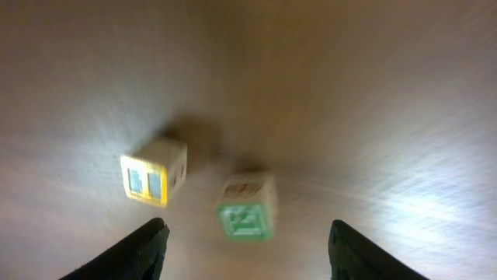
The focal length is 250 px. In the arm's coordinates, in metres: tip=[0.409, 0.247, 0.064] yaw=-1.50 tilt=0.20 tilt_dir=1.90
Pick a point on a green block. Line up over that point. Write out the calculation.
Green block: at (244, 217)
Going straight down, the gripper lands at: (269, 141)
Offset right in the image: about -0.010 m
Offset up in the image: about -0.036 m
Image right, in the arm's axes = (cos(yaw), sin(yaw)) = (cos(-1.50), sin(-1.50)) = (0.071, -0.997)
Image up, in the arm's axes = (-sin(yaw), cos(yaw)) = (0.997, 0.071)
Move = offset right * image right + offset up * image up = -0.010 * (0.071, -0.997) + (-0.036) * (0.997, 0.071) = (-0.037, 0.007) m
Goal = tip + move = (0.409, 0.247) + (-0.037, 0.007) = (0.372, 0.254) m
Distance to move = sqrt((-0.037)^2 + 0.007^2) = 0.038 m
Lined up already (within 0.02 m)? 0.038 >= 0.02, so no
